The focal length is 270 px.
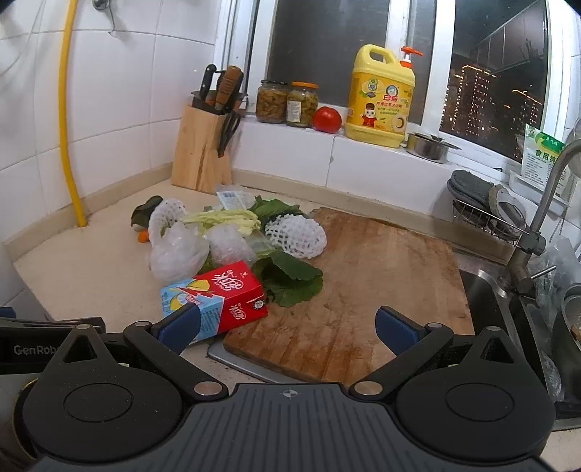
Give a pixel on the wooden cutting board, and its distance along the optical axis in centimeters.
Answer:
[381, 276], 38.7 centimeters

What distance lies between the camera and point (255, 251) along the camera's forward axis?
1.221ft

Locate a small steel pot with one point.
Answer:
(429, 147)

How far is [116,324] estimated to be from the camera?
27.1cm

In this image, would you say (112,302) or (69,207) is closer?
(112,302)

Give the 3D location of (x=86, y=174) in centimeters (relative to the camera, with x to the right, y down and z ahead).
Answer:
(-44.7, -15.2, 45.7)

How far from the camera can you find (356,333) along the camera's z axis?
286 millimetres

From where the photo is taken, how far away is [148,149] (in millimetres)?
619

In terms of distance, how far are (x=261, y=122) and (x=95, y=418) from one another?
0.725 meters

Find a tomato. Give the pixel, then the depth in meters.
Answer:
(327, 120), 0.591 meters

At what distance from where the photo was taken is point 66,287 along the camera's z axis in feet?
0.976

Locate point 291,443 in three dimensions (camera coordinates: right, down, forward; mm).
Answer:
(0, 36, 39)

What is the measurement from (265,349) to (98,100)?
23.25 inches

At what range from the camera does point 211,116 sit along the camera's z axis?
54.3 cm

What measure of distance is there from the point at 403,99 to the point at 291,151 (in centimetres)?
30.3

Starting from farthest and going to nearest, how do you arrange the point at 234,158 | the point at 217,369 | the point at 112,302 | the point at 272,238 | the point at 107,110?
the point at 234,158
the point at 107,110
the point at 272,238
the point at 112,302
the point at 217,369

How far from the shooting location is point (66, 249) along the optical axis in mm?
371

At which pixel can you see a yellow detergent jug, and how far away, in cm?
[380,98], 50.6 cm

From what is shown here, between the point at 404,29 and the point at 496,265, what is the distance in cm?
64.6

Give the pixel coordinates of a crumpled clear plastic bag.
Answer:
(174,254)

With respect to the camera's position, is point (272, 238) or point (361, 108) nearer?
point (272, 238)

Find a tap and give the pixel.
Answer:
[541,218]

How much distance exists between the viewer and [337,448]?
0.038 meters
